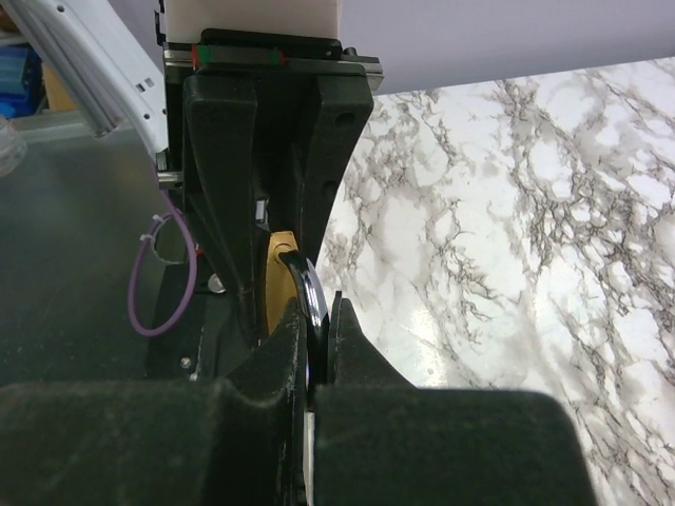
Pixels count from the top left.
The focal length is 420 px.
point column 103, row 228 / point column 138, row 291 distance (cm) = 14
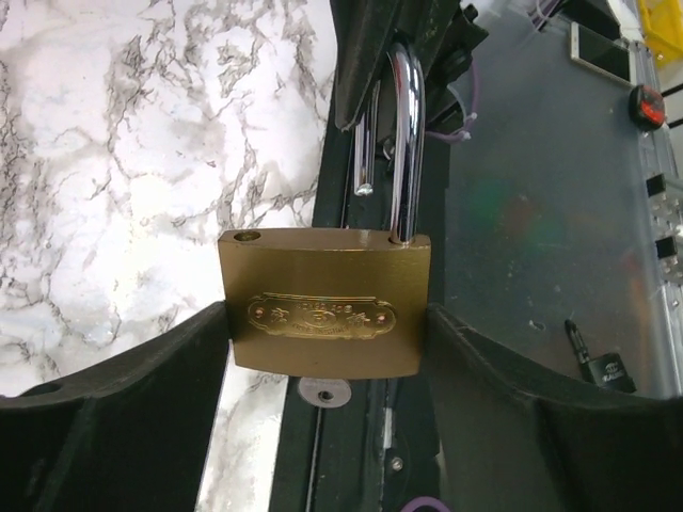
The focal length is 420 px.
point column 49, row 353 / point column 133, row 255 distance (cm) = 10
